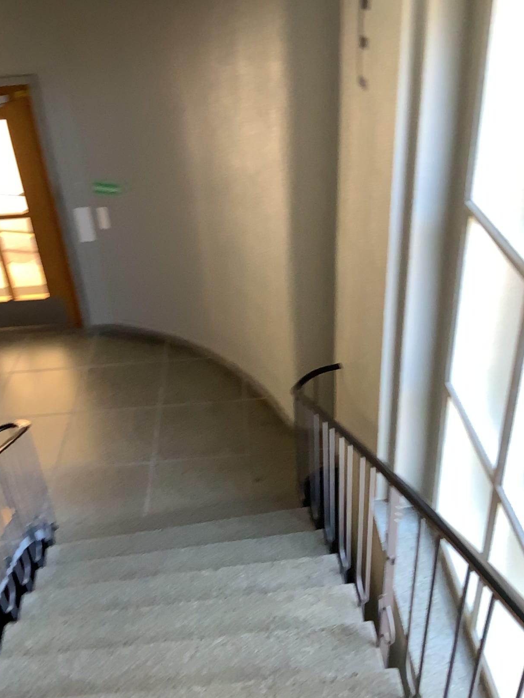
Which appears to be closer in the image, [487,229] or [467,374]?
[487,229]

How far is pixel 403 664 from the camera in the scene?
2436 mm

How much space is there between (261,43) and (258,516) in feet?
9.68

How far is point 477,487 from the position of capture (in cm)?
283

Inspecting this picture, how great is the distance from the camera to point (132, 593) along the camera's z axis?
3.39 m

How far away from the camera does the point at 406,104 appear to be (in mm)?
2560

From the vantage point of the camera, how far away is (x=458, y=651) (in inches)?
116

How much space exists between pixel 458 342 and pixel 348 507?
0.93 meters

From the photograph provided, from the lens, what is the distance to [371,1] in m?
3.21

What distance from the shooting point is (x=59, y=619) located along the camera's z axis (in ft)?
10.6

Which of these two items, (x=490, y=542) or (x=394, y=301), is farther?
(x=394, y=301)

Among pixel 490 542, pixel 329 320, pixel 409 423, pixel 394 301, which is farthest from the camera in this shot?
pixel 329 320

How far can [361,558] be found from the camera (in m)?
3.11

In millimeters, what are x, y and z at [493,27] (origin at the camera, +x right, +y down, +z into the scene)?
(786, -1092, 2310)

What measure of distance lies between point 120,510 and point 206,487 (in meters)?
0.65

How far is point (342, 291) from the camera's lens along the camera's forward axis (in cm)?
444

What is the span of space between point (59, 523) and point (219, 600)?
5.53 feet

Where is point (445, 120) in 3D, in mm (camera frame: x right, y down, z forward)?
(685, -854, 2553)

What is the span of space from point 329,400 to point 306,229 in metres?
1.19

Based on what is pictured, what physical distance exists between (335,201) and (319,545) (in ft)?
6.83

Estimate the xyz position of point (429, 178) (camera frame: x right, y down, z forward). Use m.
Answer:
(0.66, -0.67, 2.68)

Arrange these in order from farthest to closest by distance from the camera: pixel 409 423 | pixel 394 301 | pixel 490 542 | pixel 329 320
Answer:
pixel 329 320
pixel 409 423
pixel 394 301
pixel 490 542

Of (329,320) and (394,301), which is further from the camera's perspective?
(329,320)
